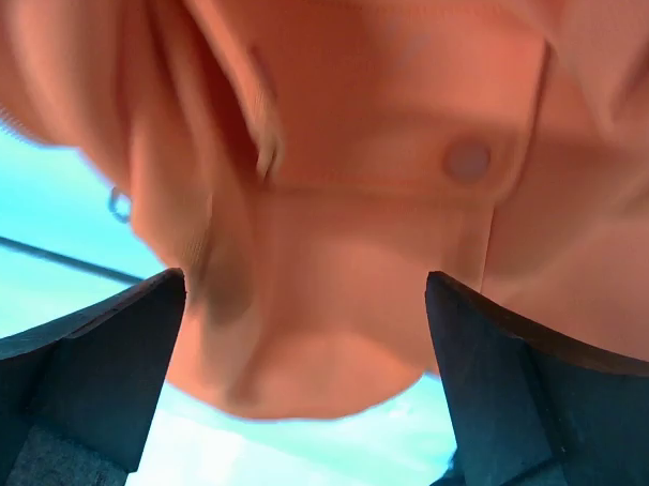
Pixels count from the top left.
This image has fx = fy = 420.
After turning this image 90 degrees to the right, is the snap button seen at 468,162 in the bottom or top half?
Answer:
Bottom
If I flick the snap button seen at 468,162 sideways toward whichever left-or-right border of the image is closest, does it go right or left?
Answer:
Right
